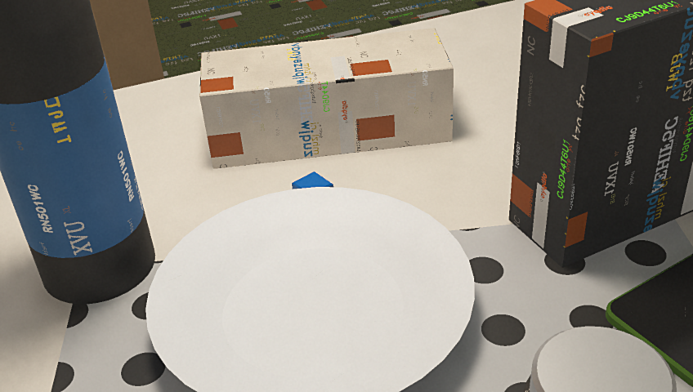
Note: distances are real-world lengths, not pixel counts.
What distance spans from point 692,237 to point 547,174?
4.74 inches

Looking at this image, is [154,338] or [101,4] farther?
[101,4]

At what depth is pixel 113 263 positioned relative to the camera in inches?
20.85

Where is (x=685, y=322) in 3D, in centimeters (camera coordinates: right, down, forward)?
(19.7, 7.4, 48.6)

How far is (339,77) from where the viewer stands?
62.6 centimetres

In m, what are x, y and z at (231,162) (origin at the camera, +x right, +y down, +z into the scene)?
(-0.090, -0.027, 0.655)

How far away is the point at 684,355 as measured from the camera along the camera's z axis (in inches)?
18.37

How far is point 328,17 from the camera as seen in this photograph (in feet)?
9.290

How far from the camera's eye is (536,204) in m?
0.544

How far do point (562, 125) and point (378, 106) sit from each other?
184 millimetres

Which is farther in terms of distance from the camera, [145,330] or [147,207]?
[147,207]

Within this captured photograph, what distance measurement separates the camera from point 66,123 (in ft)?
1.526

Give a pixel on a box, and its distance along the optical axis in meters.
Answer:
(326, 97), 0.630 meters

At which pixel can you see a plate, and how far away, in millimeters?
(310,296), 529 millimeters

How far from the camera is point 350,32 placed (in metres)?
2.733

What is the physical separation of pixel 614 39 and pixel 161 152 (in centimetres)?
37.7

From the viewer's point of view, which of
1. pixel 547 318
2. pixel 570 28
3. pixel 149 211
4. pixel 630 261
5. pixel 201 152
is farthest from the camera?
pixel 201 152

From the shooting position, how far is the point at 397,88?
0.633 metres
